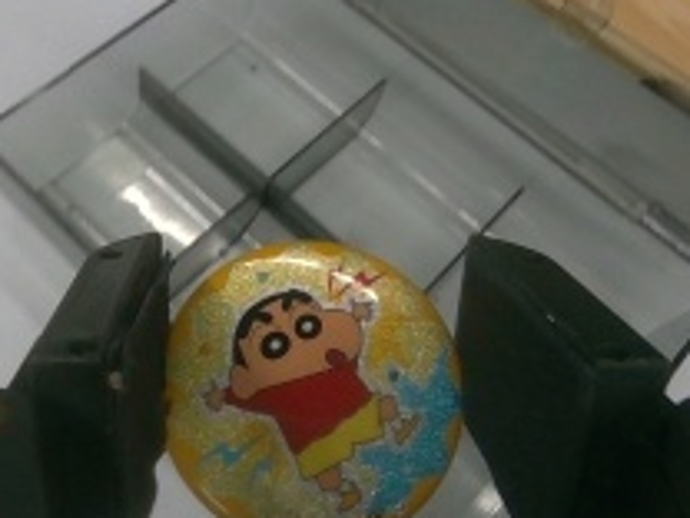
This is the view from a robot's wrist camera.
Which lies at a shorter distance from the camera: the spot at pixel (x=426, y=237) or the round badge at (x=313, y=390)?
the round badge at (x=313, y=390)

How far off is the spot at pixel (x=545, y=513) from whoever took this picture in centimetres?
7.6 cm

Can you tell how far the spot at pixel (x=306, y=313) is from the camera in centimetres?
9.0 cm

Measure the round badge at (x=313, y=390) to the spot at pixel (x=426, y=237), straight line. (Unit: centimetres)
17.2 cm

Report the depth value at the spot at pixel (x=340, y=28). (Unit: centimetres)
25.6 cm

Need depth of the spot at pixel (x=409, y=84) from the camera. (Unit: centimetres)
25.2 cm

